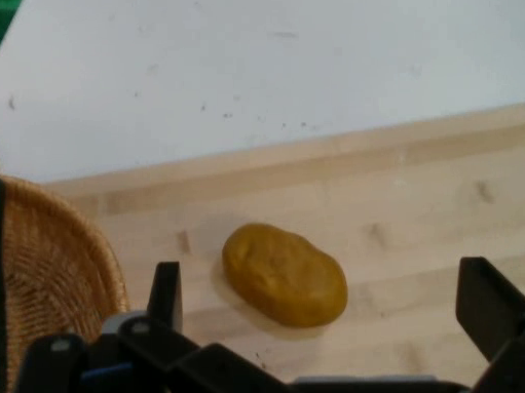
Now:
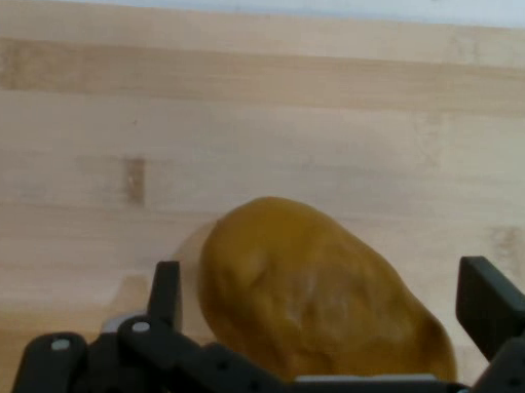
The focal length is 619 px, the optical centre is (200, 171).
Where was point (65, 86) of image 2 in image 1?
[139, 207]
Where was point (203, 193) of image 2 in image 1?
[218, 241]
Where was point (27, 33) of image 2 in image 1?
[115, 188]
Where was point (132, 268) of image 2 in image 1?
[191, 282]
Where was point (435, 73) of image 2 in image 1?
[319, 161]
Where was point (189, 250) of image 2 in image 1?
[217, 268]
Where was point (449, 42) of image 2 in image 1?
[323, 146]
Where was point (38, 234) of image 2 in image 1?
[143, 277]
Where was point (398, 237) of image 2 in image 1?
[318, 240]
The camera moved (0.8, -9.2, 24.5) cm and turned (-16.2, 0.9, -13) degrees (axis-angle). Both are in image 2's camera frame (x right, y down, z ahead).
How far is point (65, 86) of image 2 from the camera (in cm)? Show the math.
In image 1: (139, 207)
Lens distortion: small
Corrected for the turn = (139, 207) rotated by (16.2, -0.9, 13) degrees = (141, 15)
Parallax in x = 141 - 65 = 76 px
Pixels from centre = 141 - 200 = -59 px
Depth = (focal length * move right - pixels from centre * move ahead) / parallax = (619 * 0.8 - (-59) * 24.5) / 76 = (495.2 - (-1445.5)) / 76 = 1940.7 / 76 = 25.5 cm
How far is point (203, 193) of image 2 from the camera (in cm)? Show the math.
In image 1: (218, 241)
Lens distortion: small
Corrected for the turn = (218, 241) rotated by (16.2, -0.9, 13) degrees = (212, 67)
Parallax in y = 67 - 193 = -126 px
Pixels from centre = 67 - 171 = -104 px
Depth = (focal length * move down - pixels from centre * move ahead) / parallax = (619 * (-9.2) - (-104) * 24.5) / (-126) = (-5694.8 - (-2548)) / (-126) = -3146.8 / (-126) = 25.0 cm
